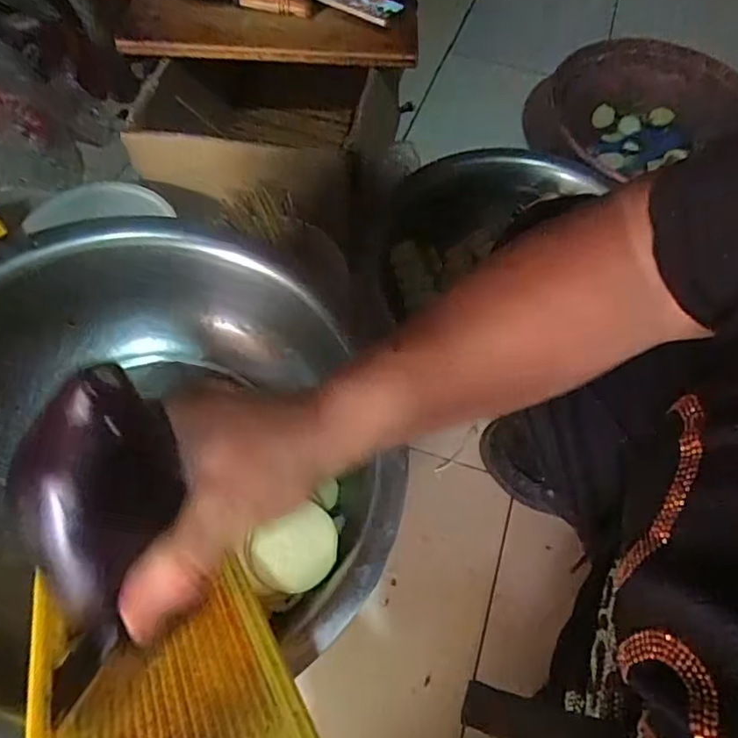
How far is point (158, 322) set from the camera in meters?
0.492

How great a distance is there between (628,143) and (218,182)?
72.1cm

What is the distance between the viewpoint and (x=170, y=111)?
771 mm

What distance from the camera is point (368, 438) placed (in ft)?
0.949

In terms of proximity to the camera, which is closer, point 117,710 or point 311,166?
point 117,710

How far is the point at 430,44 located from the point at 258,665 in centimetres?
97.9

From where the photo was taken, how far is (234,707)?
240mm

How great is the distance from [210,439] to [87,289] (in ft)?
0.856

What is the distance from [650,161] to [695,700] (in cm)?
100.8

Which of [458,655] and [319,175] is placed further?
[319,175]

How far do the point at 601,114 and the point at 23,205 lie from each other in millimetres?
943

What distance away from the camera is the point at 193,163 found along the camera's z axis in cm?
69.8

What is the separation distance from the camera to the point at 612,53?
0.932 meters

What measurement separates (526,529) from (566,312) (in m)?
0.495

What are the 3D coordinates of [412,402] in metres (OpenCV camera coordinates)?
(0.022, 0.016, 0.291)

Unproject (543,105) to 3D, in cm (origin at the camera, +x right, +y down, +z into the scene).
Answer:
(30.1, -45.3, 98.4)

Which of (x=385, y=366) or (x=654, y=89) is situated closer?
(x=385, y=366)

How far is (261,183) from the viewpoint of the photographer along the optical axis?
0.726m

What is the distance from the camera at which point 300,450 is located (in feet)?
0.911

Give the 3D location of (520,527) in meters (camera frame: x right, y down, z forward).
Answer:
(0.185, 0.192, 0.713)

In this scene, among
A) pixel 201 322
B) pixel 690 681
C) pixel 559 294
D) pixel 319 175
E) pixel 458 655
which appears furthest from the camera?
pixel 319 175

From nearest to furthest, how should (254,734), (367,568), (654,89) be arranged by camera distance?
(254,734) → (367,568) → (654,89)

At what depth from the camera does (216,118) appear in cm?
95.6
